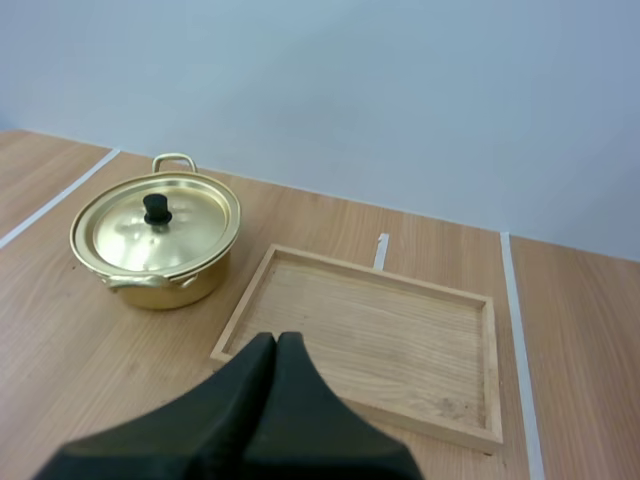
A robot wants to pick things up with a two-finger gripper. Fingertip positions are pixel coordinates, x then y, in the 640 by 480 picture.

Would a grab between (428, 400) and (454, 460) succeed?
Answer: Yes

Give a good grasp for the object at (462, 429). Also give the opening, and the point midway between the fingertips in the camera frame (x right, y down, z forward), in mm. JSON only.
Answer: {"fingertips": [[409, 304], [415, 273]], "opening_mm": 48, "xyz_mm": [103, 51, 443]}

